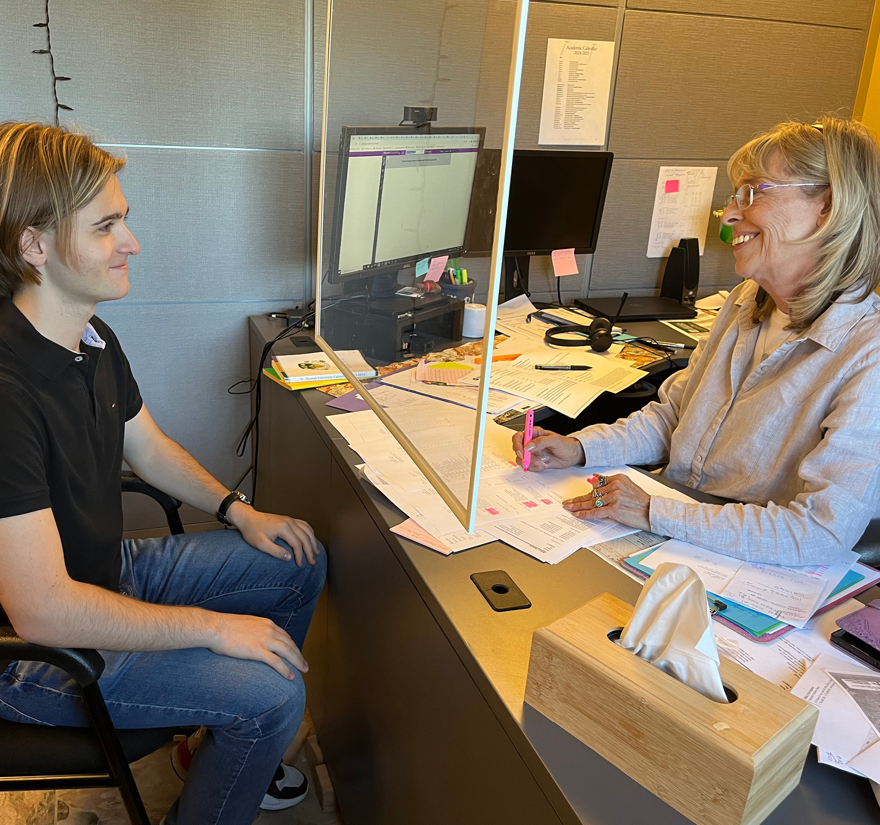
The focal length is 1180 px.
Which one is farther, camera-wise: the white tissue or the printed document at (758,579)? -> the printed document
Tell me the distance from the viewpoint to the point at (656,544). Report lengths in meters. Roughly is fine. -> 1.5 meters
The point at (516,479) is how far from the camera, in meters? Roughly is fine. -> 1.6 meters
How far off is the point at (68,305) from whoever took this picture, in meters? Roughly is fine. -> 1.5 meters
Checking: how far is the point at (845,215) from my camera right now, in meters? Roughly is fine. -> 1.5 meters
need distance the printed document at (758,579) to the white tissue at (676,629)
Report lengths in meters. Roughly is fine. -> 0.3 meters
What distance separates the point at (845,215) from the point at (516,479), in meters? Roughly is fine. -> 0.6 meters
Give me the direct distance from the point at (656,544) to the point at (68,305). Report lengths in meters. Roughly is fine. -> 0.8 meters
